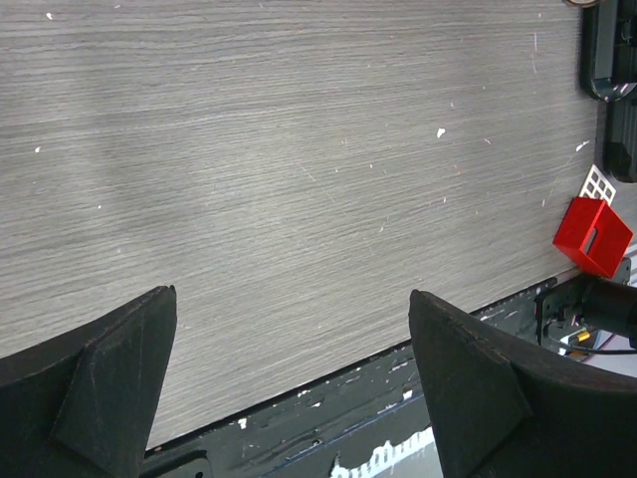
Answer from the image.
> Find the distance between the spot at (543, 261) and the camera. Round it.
52cm
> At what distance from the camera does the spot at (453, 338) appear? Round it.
11cm
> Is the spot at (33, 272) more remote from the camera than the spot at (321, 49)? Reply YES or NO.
NO
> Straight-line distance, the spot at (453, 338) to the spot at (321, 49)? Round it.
27cm
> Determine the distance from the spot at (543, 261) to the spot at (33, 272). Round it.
51cm
